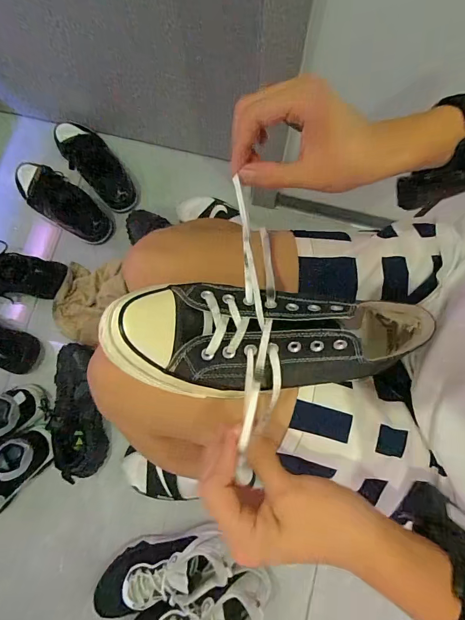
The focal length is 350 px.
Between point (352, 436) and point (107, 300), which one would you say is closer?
point (352, 436)

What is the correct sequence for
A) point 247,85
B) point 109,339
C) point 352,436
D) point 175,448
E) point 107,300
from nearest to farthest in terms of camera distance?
1. point 109,339
2. point 352,436
3. point 175,448
4. point 247,85
5. point 107,300

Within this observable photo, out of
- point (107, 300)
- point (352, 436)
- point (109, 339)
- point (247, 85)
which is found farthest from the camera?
point (107, 300)

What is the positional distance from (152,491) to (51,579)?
0.898ft

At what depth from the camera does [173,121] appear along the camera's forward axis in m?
0.875

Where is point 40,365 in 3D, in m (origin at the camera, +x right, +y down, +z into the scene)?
(-0.470, 0.136, 0.867)

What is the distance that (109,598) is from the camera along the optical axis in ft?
2.387

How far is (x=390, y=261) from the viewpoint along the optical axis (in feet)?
1.335

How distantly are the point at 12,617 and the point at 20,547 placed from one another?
0.126m

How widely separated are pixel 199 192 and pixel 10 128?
1.791 feet

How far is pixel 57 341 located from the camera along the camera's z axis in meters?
0.894

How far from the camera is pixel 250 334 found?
0.998ft

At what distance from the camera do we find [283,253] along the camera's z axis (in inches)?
15.51

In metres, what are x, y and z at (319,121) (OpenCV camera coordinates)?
(0.067, -0.144, 0.271)

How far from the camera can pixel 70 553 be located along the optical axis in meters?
0.772

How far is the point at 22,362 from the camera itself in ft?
2.791

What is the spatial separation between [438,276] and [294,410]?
22.2cm

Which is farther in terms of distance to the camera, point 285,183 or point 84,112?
point 84,112

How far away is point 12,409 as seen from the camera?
75.3 cm

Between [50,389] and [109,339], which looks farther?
[50,389]

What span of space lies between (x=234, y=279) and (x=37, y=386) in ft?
2.260

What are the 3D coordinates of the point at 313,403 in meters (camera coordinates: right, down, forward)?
(0.085, 0.097, 0.368)

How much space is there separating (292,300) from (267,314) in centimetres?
3.2
